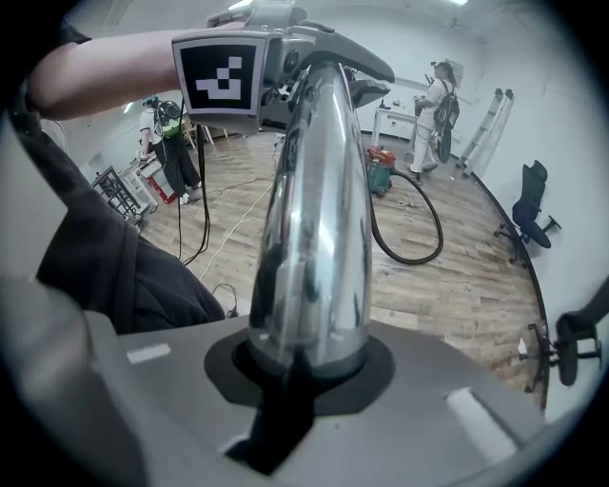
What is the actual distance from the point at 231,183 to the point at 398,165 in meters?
2.463

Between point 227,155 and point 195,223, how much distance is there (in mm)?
2091

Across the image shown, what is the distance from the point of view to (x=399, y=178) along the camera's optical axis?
1.597 meters

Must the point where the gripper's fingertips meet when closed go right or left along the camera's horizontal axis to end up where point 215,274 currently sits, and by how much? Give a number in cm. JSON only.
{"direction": "left", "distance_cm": 64.4}

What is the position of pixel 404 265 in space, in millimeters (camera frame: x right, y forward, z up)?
(716, 889, -196)

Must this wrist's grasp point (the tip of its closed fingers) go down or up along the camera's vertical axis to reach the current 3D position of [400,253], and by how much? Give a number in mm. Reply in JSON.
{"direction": "down", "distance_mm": 61}

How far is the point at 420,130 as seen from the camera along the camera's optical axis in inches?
48.67

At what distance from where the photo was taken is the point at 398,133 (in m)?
2.619

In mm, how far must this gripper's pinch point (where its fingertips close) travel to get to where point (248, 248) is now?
1056

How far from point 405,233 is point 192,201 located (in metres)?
2.447

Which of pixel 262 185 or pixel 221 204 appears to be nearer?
pixel 221 204

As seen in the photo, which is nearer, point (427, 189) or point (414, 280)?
point (414, 280)

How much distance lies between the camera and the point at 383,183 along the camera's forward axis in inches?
49.90

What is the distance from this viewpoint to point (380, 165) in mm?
1135

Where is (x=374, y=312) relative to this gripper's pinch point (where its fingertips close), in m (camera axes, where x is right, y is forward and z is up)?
(0.416, 0.626, -0.379)

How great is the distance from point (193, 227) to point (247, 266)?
0.866 meters

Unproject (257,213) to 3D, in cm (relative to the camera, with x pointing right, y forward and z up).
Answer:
(-44.2, 132.1, 23.5)

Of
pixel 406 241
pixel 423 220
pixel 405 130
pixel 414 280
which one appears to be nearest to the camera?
pixel 414 280

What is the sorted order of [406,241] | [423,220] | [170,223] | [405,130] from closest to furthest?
1. [406,241]
2. [423,220]
3. [170,223]
4. [405,130]

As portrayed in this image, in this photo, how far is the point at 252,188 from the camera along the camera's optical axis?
5.279ft

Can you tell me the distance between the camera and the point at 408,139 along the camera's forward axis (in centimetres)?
260.6

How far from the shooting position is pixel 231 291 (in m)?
0.864

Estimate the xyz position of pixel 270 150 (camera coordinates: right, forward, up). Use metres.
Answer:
(-0.627, 2.441, 1.656)

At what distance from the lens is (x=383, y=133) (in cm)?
277.6

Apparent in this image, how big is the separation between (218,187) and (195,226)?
73.0cm

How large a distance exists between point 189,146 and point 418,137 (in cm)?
629.9
